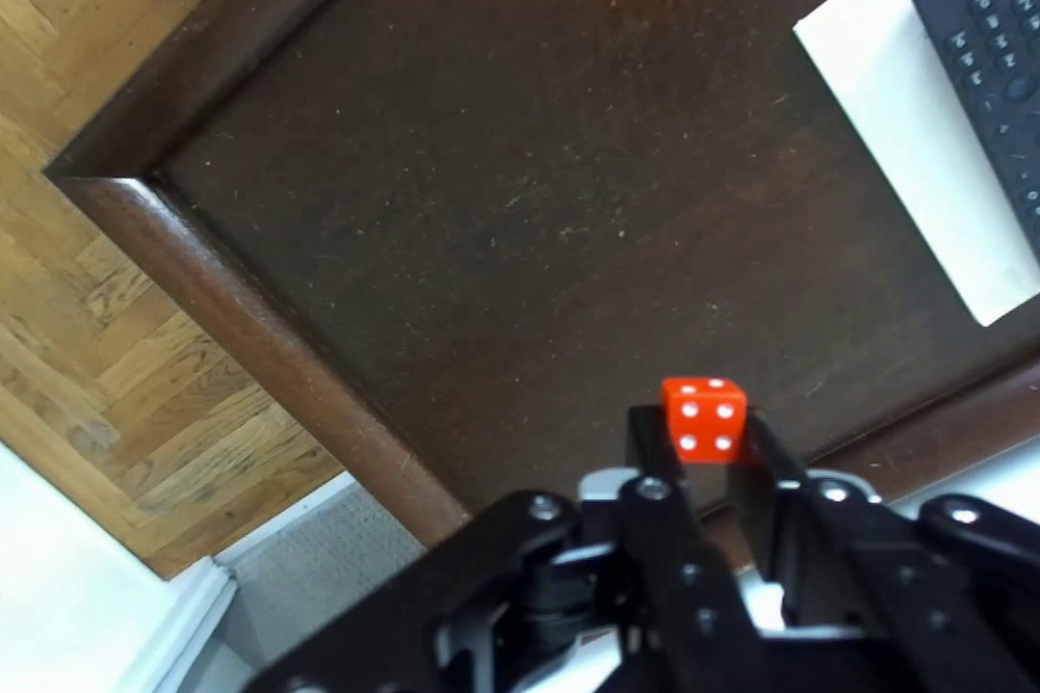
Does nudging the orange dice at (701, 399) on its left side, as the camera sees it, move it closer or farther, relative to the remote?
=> Closer
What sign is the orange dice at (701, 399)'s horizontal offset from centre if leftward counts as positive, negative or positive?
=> Negative
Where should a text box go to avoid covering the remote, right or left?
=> Left
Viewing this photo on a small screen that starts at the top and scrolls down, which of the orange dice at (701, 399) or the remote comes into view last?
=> The orange dice
